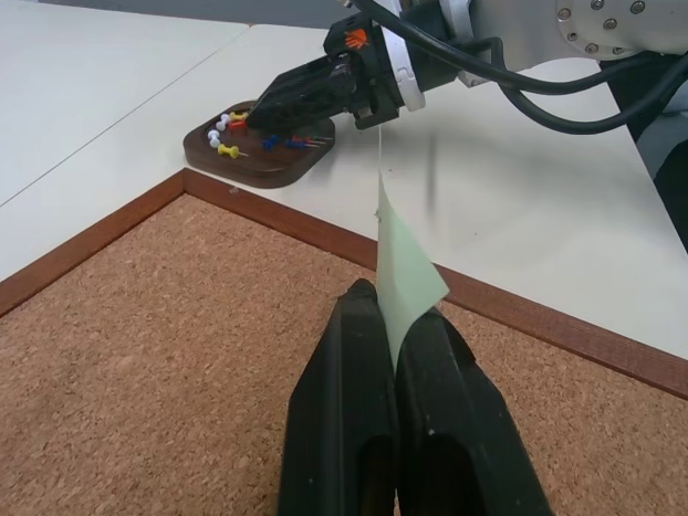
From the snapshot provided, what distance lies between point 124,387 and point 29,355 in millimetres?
44

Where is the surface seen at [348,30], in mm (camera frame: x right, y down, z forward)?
(3, -127, 242)

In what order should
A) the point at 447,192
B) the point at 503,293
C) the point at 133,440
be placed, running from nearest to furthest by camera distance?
the point at 133,440 → the point at 503,293 → the point at 447,192

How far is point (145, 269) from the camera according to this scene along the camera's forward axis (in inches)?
8.05

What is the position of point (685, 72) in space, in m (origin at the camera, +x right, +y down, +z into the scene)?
(0.160, -0.087, 0.202)

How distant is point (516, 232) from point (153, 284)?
19.2 cm

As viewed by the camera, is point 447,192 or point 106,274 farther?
point 447,192

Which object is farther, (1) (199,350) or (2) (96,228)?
(2) (96,228)

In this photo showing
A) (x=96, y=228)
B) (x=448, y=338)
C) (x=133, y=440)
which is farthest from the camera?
(x=96, y=228)

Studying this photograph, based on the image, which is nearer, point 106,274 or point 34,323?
point 34,323

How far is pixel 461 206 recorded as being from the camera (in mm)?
261

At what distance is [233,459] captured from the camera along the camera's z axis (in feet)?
0.459

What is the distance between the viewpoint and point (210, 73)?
42.1 centimetres

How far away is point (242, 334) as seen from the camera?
177 millimetres

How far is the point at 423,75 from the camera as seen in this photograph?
0.241 m

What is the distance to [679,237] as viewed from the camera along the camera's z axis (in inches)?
9.87

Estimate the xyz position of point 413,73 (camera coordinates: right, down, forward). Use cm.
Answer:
(3.7, -10.0, 23.6)

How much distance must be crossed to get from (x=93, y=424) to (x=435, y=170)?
0.236m

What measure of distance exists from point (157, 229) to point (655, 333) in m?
0.244

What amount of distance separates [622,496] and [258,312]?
144mm

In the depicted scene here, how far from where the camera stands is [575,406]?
15.7 cm

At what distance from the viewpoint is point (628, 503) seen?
0.133m

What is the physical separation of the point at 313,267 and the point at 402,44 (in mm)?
128
